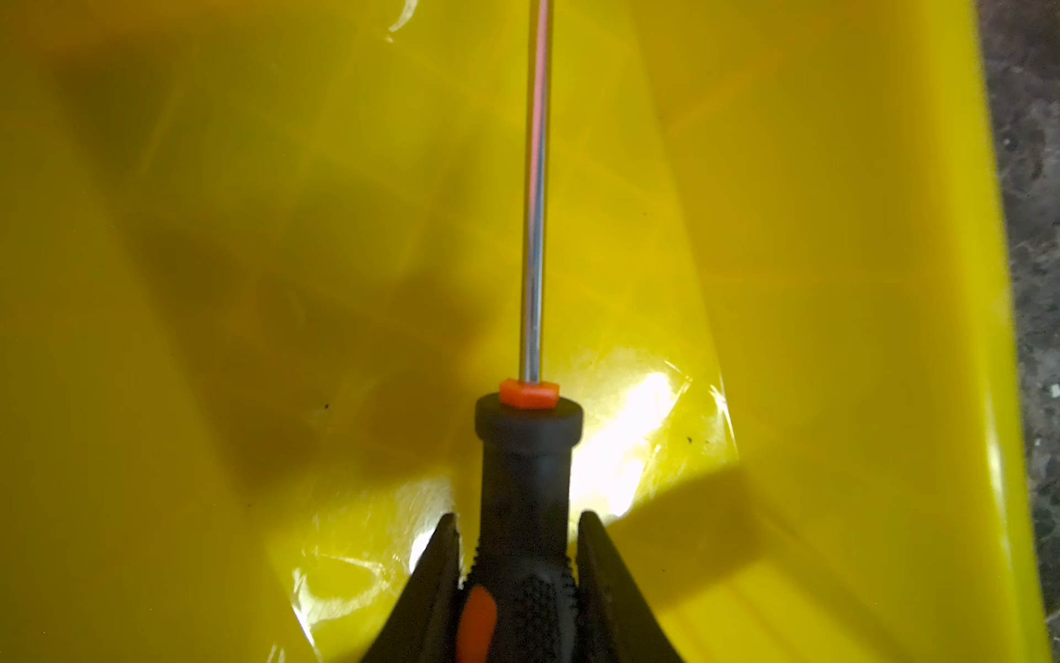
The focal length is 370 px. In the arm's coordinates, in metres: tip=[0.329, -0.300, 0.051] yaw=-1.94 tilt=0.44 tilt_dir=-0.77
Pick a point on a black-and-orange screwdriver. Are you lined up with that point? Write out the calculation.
Black-and-orange screwdriver: at (526, 448)
Spot straight below the gripper: (517, 536)
Offset right in the image ≈ -0.001 m
Offset up in the image ≈ 0.028 m
Image right, in the arm's axes = (cos(yaw), sin(yaw)) = (cos(-1.94), sin(-1.94)) = (-0.361, -0.933)
Image up, in the arm's axes = (-sin(yaw), cos(yaw)) = (0.933, -0.361)
Move = offset right × image right + offset up × image up = -0.001 × (-0.361, -0.933) + 0.028 × (0.933, -0.361) = (0.026, -0.009) m
Goal = tip + move = (0.329, -0.300) + (0.026, -0.009) = (0.355, -0.309) m
Length of the move = √(0.026² + (-0.009)²) = 0.028 m
Lined up (within 0.02 m)? 0.028 ≥ 0.02, so no
